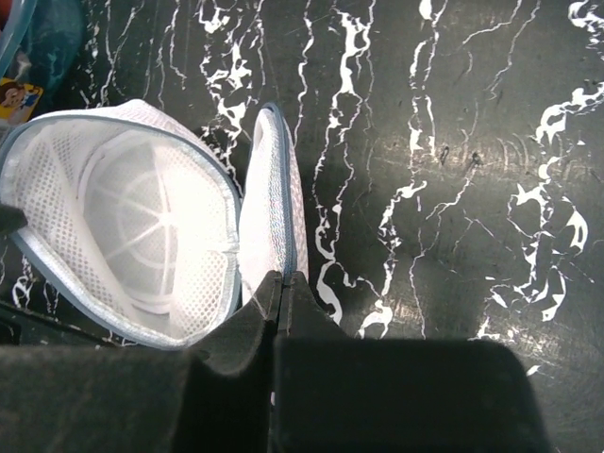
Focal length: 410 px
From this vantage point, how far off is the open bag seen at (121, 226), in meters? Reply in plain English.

The open bag seen at (121, 226) lies at roughly 0.305 meters from the camera.

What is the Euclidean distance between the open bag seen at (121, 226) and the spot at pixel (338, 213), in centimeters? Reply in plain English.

From the open bag seen at (121, 226) to the spot at pixel (338, 213) it is 16.6 centimeters.

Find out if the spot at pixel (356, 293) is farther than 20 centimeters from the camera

Yes.

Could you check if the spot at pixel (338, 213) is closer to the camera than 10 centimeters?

No.

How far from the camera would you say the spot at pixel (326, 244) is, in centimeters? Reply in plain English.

The spot at pixel (326, 244) has a depth from the camera of 33.4 centimeters.

